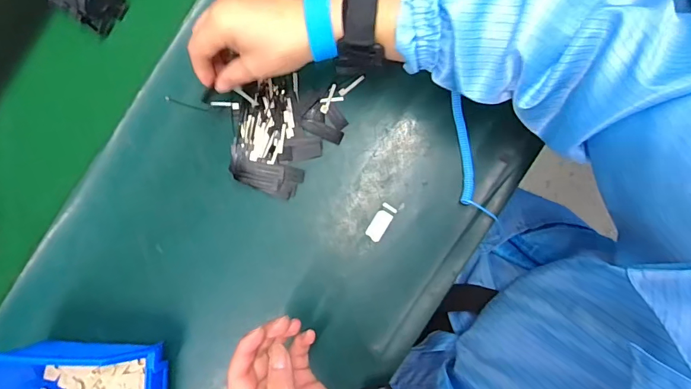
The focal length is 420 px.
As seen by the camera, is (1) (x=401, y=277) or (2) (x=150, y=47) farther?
(2) (x=150, y=47)

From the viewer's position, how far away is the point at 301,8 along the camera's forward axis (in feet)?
1.015

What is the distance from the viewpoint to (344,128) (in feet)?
1.352

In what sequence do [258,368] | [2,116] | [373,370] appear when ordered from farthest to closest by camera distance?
[2,116] → [373,370] → [258,368]

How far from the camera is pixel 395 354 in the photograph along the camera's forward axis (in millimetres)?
395

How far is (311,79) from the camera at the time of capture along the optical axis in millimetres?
417

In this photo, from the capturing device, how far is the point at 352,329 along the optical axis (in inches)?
15.88

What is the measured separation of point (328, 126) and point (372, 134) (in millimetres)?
43

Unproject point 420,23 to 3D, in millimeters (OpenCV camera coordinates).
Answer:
(52, -117, 292)

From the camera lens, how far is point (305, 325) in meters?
0.412

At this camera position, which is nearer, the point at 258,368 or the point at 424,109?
the point at 258,368

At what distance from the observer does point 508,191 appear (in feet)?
1.303

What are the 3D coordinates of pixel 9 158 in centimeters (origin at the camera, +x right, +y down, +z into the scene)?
(-35.8, -3.8, 45.5)

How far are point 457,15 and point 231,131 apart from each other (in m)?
0.243

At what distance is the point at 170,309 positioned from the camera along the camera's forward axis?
0.429 metres

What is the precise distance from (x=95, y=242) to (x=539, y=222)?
46.2 centimetres

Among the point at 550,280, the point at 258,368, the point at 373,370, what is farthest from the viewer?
the point at 373,370

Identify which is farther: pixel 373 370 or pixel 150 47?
pixel 150 47

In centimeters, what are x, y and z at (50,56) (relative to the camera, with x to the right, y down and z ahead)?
(-30.6, -14.3, 44.4)

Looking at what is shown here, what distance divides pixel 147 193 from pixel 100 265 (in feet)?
0.274

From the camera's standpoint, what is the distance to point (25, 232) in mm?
462

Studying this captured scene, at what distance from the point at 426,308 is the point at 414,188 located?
0.371ft

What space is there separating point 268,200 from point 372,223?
0.339 ft
